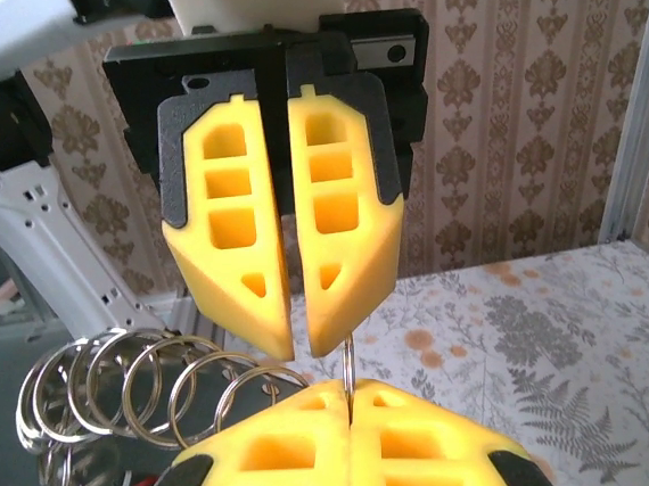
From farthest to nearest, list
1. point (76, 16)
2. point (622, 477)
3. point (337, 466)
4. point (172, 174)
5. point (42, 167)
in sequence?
point (622, 477) > point (42, 167) > point (76, 16) > point (172, 174) > point (337, 466)

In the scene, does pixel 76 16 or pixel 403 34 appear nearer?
pixel 403 34

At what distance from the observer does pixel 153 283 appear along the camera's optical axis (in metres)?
0.77

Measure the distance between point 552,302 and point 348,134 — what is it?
63.8 cm

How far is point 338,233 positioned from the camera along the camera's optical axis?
4.08 inches

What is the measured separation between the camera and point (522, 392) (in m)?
0.52

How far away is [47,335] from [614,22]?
100.1 cm

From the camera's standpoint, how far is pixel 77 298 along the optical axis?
38.9 centimetres

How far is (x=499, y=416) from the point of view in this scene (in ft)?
1.62

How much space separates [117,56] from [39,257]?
0.31 meters

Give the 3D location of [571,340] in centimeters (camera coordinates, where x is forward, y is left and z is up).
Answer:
(57.7, -32.8, -13.0)

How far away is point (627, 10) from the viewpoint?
2.089 feet

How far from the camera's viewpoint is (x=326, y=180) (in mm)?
114

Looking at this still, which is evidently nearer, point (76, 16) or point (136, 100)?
point (136, 100)

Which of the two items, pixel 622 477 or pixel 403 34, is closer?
pixel 403 34

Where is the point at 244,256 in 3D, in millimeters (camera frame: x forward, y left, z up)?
(102, 18, -3)

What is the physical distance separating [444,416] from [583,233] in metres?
0.90

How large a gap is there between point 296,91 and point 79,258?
0.34m

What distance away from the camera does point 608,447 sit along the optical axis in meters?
0.45

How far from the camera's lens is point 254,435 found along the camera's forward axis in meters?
0.07

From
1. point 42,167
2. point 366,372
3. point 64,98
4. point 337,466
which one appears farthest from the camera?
point 64,98

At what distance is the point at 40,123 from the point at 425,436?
41.6 cm

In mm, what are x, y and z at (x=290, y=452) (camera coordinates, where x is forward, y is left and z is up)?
(73, 5, -34)
